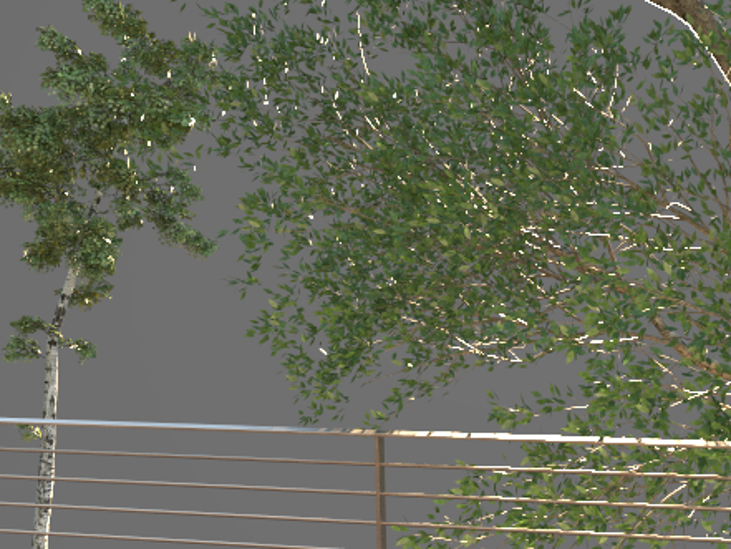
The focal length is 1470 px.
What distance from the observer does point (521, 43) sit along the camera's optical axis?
24.7ft

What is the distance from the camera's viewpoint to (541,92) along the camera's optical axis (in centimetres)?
734

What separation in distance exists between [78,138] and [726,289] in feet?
55.2

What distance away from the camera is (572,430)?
256 inches

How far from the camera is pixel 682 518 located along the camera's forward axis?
7.45 m

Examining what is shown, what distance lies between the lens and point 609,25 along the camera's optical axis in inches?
348

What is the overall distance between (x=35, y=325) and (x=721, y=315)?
694 inches

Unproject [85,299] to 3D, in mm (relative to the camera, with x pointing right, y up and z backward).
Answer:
(-4290, -375, -24293)

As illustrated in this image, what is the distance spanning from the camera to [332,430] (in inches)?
167

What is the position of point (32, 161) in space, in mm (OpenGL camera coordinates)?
(-5044, 1764, -24070)

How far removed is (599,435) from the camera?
6.60 meters

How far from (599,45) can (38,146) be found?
16.8 m

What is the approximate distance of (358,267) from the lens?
10219 millimetres

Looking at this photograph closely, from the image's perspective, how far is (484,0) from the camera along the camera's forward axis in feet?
31.2

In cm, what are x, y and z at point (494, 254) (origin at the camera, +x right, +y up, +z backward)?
(85, 13, -967)
